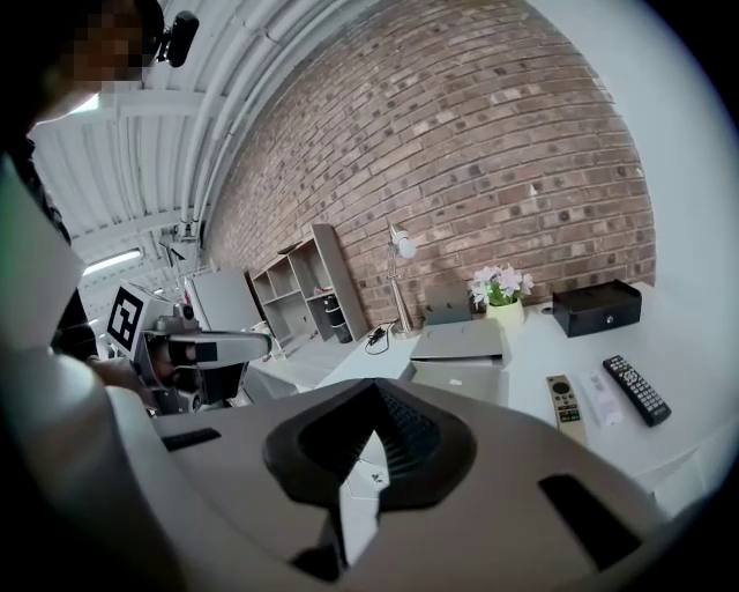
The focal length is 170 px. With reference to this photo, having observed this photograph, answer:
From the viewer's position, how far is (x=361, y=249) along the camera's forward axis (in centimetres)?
82.6

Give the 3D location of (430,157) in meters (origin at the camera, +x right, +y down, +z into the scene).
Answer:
(0.206, -0.516, 0.540)

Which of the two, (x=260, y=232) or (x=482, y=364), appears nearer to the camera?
(x=482, y=364)

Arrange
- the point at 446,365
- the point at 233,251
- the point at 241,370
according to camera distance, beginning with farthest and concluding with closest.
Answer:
1. the point at 233,251
2. the point at 446,365
3. the point at 241,370

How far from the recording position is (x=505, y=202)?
0.475m

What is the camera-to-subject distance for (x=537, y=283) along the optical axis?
498 mm

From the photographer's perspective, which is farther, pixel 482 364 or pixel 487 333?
pixel 487 333

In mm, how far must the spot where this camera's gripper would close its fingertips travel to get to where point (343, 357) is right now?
681

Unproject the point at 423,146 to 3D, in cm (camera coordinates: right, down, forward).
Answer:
(18.3, -56.8, 53.3)

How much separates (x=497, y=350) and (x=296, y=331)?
1.423 meters

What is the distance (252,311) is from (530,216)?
2.104 meters

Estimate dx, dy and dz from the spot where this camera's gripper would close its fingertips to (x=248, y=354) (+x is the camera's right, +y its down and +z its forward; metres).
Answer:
(-0.122, 0.007, 0.044)

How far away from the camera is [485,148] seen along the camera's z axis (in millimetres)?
435

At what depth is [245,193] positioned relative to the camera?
3.981 ft

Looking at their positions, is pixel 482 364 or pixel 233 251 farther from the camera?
pixel 233 251

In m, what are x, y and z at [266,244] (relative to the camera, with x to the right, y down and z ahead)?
(-0.882, -0.411, 1.251)

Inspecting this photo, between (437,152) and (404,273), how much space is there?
506 mm

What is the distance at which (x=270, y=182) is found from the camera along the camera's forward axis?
39.44 inches

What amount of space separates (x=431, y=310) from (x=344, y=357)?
16.46 inches

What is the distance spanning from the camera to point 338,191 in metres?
0.777

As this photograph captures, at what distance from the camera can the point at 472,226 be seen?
55.9 centimetres

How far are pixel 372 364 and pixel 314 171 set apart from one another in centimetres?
99.0

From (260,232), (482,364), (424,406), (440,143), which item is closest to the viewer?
(424,406)

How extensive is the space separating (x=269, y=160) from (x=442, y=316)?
1.471m

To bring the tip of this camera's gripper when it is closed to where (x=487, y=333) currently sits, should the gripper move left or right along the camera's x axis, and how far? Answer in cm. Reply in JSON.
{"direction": "right", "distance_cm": 31.7}

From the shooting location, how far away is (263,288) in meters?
1.283

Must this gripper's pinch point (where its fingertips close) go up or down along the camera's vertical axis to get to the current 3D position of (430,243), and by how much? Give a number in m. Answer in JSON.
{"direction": "up", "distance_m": 0.259}
